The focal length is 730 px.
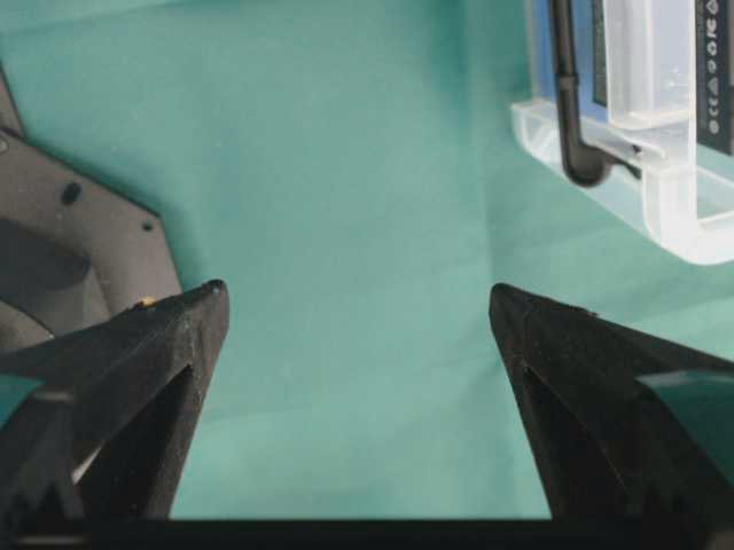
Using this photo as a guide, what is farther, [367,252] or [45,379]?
[367,252]

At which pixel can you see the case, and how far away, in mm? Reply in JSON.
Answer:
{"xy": [677, 195], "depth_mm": 277}

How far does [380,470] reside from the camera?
495mm

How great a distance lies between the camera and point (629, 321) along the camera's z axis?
48.4 centimetres

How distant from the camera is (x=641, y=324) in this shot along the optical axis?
48.7 cm

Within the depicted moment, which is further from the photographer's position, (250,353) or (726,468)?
(250,353)

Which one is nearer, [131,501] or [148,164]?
[131,501]

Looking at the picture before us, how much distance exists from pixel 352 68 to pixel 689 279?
0.265 metres

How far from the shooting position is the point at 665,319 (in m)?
0.489

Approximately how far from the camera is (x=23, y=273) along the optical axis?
377 millimetres

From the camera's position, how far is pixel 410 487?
0.505 m

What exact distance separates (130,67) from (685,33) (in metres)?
0.261

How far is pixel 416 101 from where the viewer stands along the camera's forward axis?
405 mm

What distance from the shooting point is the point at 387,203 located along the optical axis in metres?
0.424

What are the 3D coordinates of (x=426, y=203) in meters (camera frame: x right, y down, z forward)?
(0.042, -0.039, 0.428)

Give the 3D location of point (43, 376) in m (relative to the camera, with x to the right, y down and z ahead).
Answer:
(-0.044, 0.015, 0.103)

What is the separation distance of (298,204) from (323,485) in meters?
0.199

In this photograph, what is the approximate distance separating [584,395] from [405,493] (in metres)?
0.418
